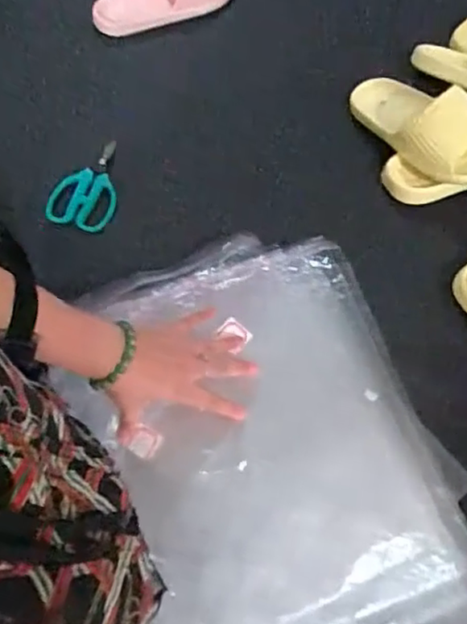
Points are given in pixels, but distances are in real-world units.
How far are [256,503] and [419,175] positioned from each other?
45.1 centimetres

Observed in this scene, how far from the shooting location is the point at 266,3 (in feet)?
3.499

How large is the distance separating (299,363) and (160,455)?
18.1cm

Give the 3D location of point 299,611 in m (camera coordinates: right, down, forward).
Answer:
(0.061, 0.275, 0.585)

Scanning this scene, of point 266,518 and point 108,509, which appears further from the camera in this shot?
point 266,518

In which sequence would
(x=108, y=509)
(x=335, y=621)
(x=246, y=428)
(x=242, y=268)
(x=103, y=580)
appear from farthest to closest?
(x=242, y=268)
(x=246, y=428)
(x=335, y=621)
(x=108, y=509)
(x=103, y=580)

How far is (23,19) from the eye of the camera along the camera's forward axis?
1.244 m

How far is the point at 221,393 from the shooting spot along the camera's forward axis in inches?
25.84

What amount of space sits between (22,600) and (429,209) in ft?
2.221

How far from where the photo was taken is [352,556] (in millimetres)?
602

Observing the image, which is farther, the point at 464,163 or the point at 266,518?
the point at 464,163

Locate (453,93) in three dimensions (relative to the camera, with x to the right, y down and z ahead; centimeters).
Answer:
(28.9, -28.6, 78.7)

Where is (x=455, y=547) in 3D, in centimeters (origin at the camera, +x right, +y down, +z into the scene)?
(21.4, 22.6, 60.5)

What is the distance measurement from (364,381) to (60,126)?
103.4cm

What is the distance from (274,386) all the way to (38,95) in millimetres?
1004

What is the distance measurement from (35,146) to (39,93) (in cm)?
14.9

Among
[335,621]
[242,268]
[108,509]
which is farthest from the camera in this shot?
[242,268]

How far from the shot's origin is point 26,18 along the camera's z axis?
123.8 cm

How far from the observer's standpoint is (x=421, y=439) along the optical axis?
0.667m

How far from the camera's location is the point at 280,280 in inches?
28.79

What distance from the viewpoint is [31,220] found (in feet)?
5.347

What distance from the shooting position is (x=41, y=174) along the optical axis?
152.9cm
